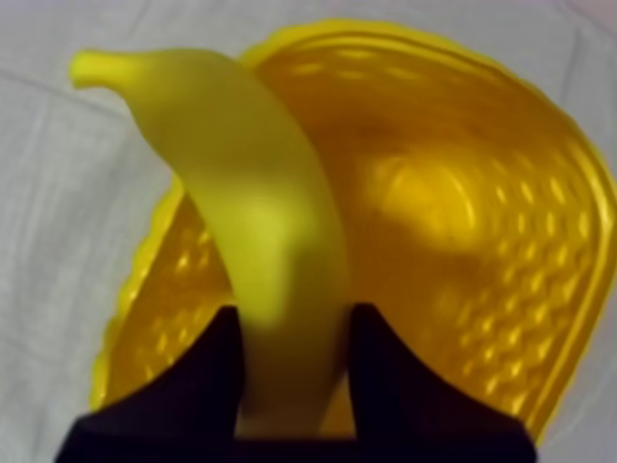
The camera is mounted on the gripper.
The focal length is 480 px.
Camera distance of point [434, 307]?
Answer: About 26.7 cm from the camera.
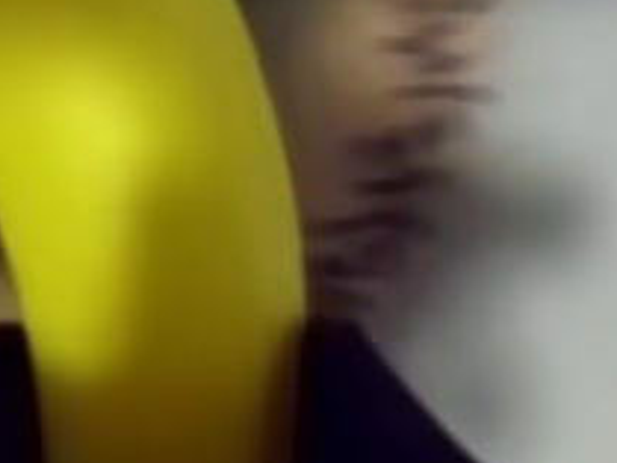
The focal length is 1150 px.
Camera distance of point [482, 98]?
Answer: About 29.7 cm from the camera.
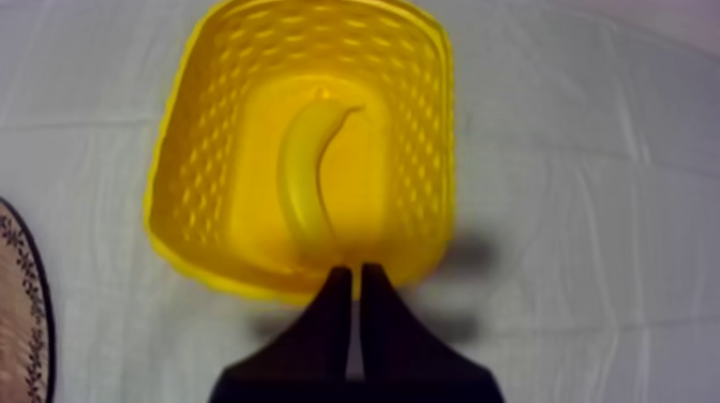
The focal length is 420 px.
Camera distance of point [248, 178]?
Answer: About 32.6 cm from the camera.
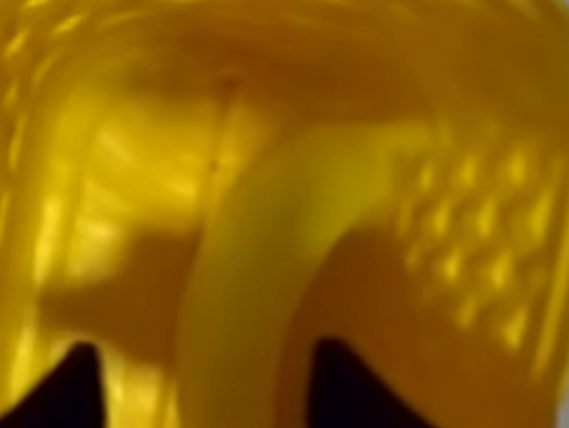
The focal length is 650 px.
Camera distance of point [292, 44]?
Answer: About 20.2 cm from the camera.
